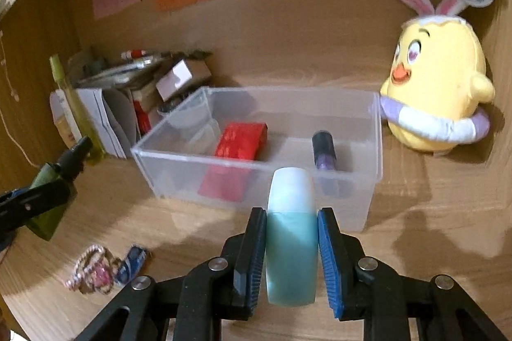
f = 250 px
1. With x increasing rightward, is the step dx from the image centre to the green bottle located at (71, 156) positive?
no
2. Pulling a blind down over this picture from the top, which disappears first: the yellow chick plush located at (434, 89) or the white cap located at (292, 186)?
the yellow chick plush
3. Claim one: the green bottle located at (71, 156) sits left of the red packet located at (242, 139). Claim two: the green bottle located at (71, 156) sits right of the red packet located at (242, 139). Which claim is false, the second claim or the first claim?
the second claim
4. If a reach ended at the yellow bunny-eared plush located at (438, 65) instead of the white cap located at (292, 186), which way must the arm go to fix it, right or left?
left
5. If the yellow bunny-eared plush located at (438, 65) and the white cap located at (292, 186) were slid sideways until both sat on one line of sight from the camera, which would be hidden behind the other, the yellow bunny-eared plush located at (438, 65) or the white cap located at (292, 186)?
the yellow bunny-eared plush
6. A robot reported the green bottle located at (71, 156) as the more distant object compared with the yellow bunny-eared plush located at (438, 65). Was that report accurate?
no
